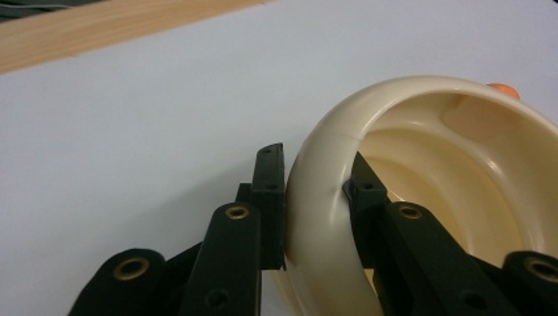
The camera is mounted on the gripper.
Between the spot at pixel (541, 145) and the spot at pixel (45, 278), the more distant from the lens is the spot at pixel (45, 278).
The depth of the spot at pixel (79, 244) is 18.3 centimetres.
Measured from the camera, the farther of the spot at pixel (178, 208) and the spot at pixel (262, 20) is the spot at pixel (262, 20).
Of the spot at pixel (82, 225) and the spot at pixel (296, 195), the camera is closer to the spot at pixel (296, 195).
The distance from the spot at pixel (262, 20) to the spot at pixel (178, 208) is 22.0 centimetres.
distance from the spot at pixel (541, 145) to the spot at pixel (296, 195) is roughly 13.5 centimetres
